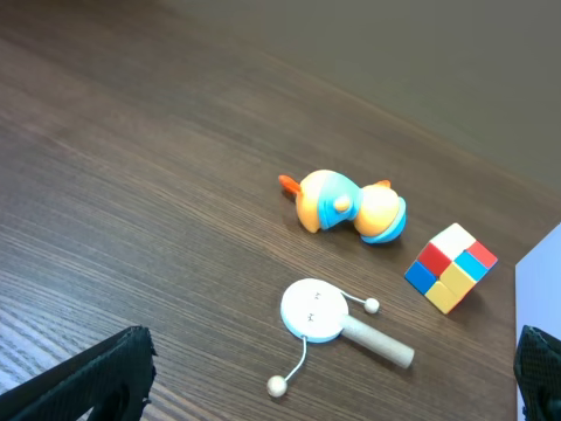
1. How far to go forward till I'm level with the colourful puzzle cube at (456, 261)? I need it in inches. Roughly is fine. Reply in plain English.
Measured along the approach axis, the fingertips are short of the colourful puzzle cube at (456, 261) by 8 inches.
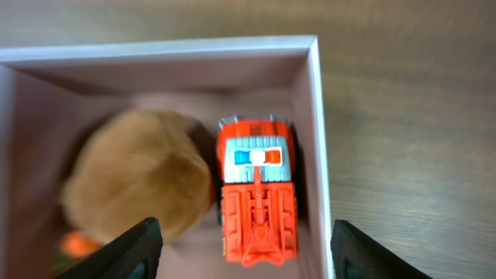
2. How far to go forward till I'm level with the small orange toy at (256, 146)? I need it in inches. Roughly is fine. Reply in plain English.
Measured along the approach axis, the fingertips are short of the small orange toy at (256, 146) by 3 inches.
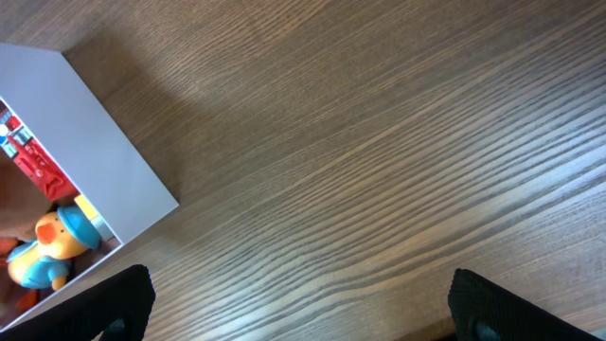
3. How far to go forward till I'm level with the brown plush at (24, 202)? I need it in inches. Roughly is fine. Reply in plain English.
Measured along the approach axis, the fingertips are short of the brown plush at (24, 202) by 7 inches.
